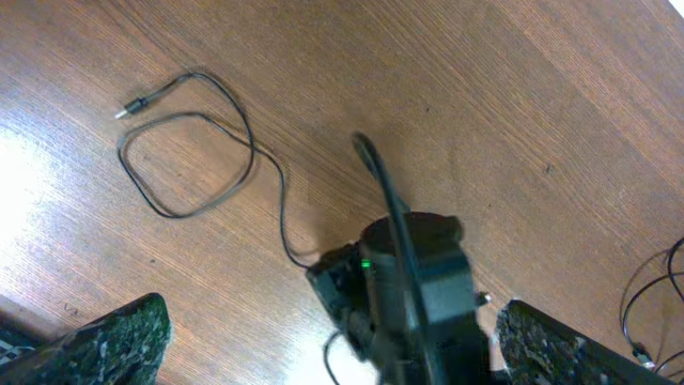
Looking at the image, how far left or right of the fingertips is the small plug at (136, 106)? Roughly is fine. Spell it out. Twenty-one centimetres left
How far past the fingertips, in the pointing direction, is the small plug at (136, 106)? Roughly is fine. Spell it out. Twenty-eight centimetres
